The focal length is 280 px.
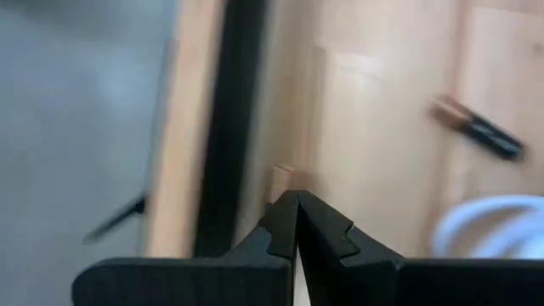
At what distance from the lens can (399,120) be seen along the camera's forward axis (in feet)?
0.42

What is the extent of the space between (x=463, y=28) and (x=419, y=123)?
0.05 meters

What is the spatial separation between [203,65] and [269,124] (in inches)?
1.59

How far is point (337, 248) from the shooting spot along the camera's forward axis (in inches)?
2.45

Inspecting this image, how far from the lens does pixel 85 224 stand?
0.58m

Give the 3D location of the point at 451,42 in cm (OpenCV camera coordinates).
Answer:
(8.3, -5.3, 12.7)

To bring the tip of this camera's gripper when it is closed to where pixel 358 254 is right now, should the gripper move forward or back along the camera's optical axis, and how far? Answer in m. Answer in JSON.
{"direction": "back", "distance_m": 0.050}

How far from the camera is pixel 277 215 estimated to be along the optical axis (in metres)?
0.08

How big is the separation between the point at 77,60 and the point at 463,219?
2.371ft

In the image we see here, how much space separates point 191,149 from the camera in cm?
12.4

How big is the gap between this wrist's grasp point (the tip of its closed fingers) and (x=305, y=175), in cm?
2.3

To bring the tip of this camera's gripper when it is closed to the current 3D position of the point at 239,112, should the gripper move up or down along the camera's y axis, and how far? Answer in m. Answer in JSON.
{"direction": "up", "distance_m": 0.039}

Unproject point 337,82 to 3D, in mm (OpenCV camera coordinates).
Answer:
(30, -34, 130)

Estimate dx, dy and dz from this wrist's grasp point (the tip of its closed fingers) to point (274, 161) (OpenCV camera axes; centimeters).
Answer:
(-1.0, -1.6, 2.2)

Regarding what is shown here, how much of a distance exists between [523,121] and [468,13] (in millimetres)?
56

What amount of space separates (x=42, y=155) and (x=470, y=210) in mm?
760

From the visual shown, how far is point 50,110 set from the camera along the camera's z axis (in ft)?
1.94

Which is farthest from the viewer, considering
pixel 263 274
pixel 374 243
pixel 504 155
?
pixel 504 155

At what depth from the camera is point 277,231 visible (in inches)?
2.72

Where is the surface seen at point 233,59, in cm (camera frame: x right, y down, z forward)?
(-1.8, -4.4, 12.6)

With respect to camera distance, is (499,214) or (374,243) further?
(499,214)

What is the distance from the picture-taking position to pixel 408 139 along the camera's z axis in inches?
5.03

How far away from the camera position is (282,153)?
0.13 metres

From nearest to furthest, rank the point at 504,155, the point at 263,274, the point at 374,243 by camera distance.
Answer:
the point at 263,274, the point at 374,243, the point at 504,155

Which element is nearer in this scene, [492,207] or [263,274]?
[263,274]

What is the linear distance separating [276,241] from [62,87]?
0.72m

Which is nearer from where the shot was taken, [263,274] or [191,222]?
[263,274]
